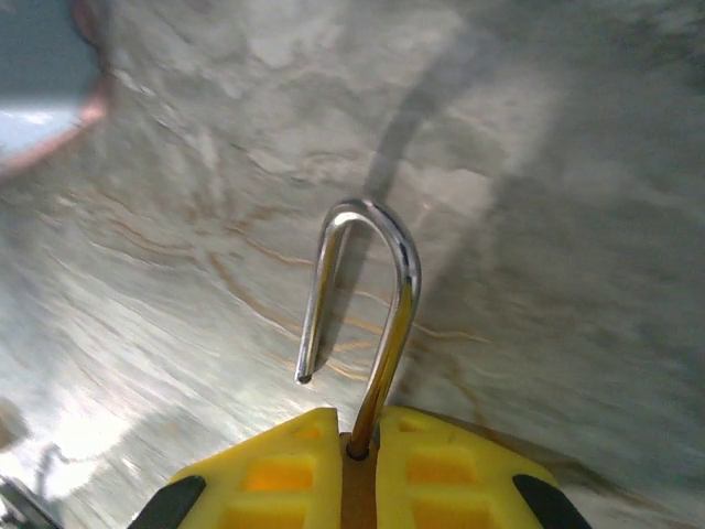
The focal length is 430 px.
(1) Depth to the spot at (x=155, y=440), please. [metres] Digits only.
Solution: 0.175
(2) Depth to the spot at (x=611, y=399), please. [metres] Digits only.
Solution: 0.066
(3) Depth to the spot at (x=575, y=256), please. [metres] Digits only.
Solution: 0.062
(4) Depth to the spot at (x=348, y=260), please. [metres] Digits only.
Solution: 0.087
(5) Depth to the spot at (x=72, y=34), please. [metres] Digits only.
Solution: 0.114
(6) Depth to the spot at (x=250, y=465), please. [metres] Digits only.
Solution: 0.069
